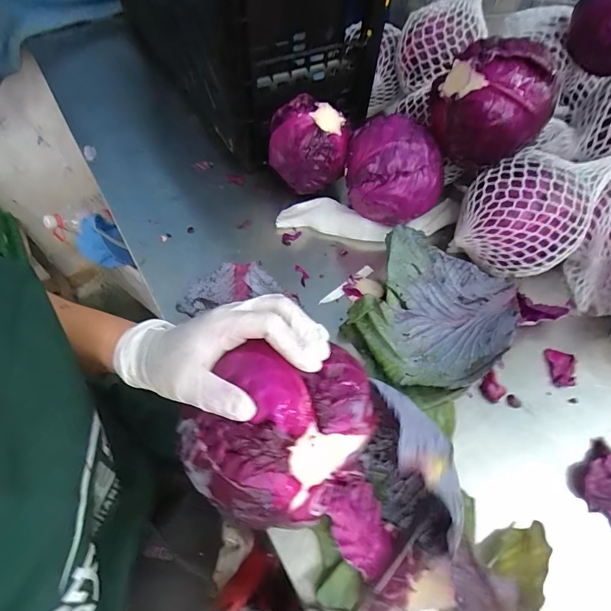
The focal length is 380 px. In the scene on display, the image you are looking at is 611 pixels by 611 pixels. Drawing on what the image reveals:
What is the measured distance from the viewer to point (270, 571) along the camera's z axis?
35.00 inches

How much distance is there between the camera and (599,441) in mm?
375

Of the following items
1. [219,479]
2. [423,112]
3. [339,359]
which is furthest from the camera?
[423,112]

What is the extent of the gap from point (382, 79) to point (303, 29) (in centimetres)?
20.1

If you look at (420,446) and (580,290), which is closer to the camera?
(420,446)

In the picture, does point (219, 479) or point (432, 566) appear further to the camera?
point (432, 566)

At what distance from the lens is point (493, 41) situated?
0.371m

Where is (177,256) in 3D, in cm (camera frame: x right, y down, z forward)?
(-16.3, -6.2, 47.9)

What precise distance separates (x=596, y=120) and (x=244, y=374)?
49.4 cm

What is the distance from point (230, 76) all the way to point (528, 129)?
0.371m

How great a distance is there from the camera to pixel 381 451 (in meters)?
0.353

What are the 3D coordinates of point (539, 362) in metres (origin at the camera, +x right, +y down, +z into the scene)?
(0.262, 0.064, 0.423)

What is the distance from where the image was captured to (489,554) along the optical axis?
304 millimetres

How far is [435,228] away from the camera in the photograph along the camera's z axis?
53.8 cm

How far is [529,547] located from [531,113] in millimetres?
403

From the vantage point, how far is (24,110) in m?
0.969

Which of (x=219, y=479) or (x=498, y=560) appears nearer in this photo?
(x=219, y=479)

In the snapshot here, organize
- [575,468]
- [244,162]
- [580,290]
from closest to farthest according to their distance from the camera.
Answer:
1. [575,468]
2. [580,290]
3. [244,162]

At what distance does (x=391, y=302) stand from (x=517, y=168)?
0.201 meters

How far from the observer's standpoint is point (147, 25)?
28.97 inches

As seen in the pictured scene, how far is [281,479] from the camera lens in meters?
0.234

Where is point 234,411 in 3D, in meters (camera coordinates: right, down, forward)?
(-0.042, 0.063, 0.227)

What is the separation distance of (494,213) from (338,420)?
0.309m
